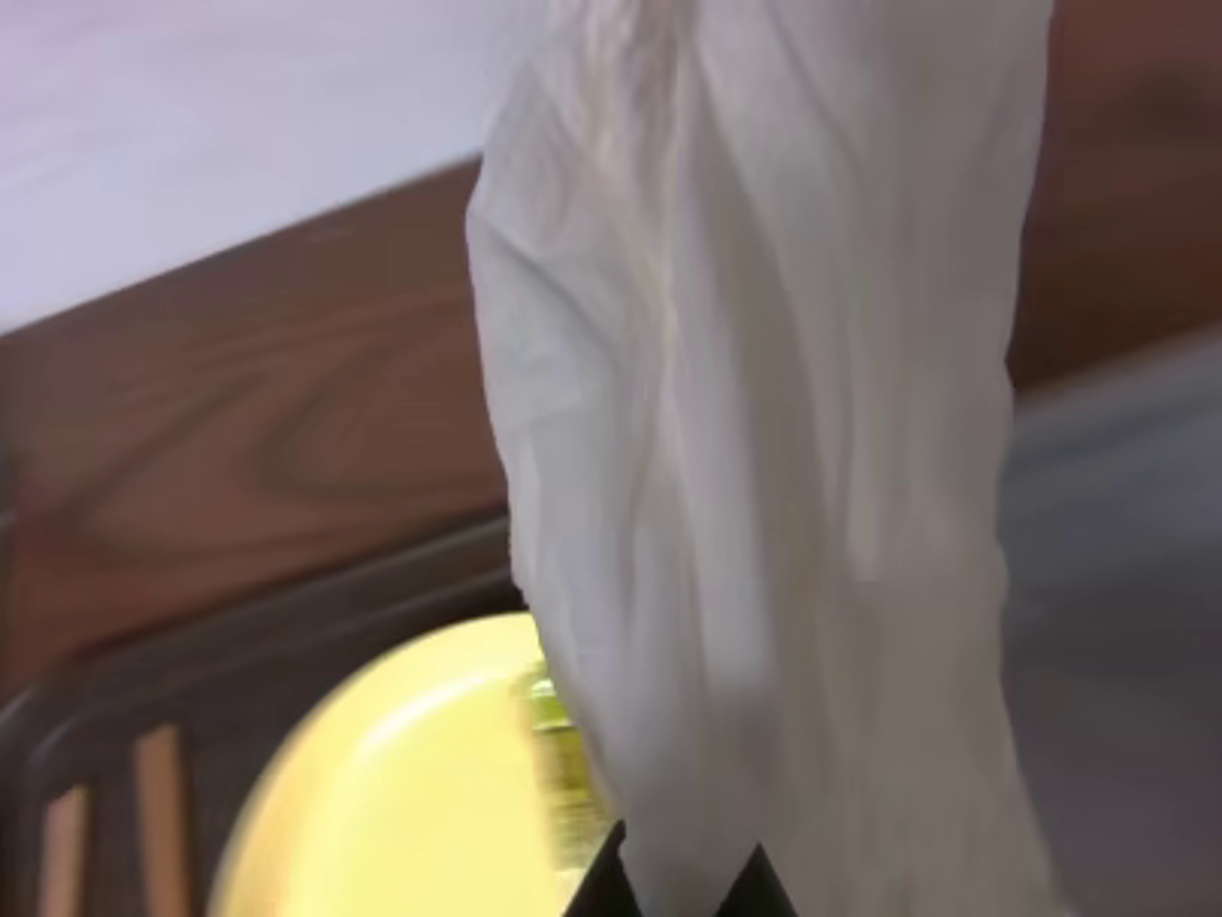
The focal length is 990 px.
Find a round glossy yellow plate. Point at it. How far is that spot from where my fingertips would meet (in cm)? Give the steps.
Where the fingertips would meet: at (666, 901), depth ≈ 9.5 cm
Round glossy yellow plate: at (391, 894), depth ≈ 29.3 cm
Forward = object depth − fingertip depth = 29.3 − 9.5 = 19.8 cm
Right of the fingertips ≈ -8.3 cm
Down from the fingertips ≈ 7.1 cm
Total distance = √(forward² + right² + down²) = √(19.8² + (-8.3)² + 7.1²) = 22.6 cm
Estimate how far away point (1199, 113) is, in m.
0.315
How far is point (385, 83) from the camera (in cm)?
34.4
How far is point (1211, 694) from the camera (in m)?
0.258
